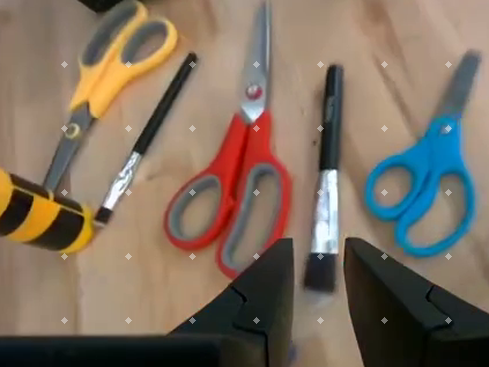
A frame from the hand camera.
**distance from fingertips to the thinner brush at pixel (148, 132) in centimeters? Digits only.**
18.9

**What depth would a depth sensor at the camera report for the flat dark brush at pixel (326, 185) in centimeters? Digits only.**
21.0

